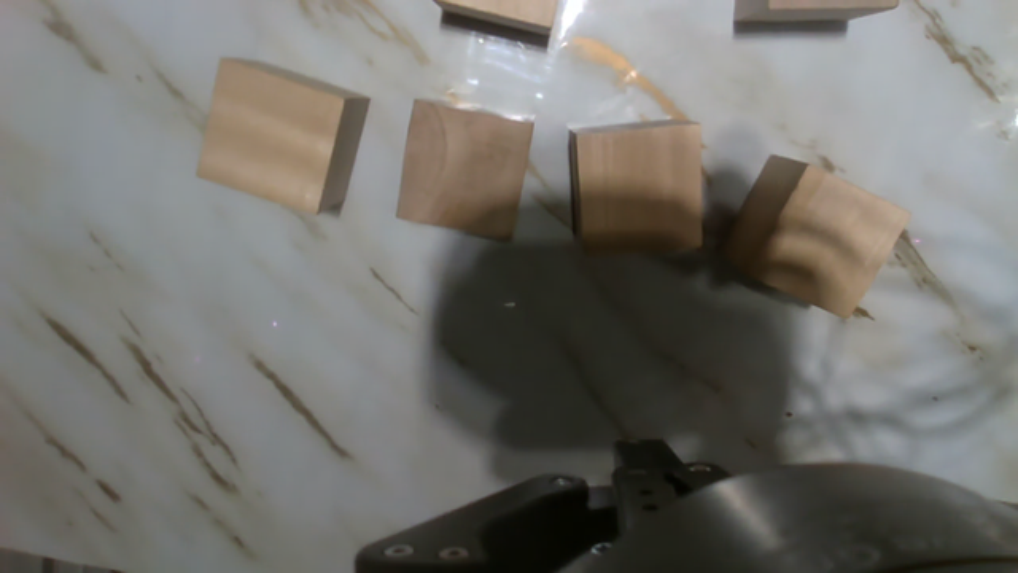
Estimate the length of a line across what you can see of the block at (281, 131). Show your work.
True size ≈ 6.1 cm
Edges: (263, 198), (298, 75)
Size in pixels = √((298 - 263)² + (198 - 75)²) = 128 px
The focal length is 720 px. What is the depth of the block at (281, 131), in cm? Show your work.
Distance = focal length × true size / size in pixels = 720 × 6.1 / 128 = 34.3 cm
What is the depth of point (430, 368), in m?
0.43
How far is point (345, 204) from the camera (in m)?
0.41
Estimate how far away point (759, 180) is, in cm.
39.6
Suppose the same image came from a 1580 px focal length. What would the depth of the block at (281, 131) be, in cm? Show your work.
Distance = focal length × true size / size in pixels = 1580 × 6.1 / 128 = 75.3 cm
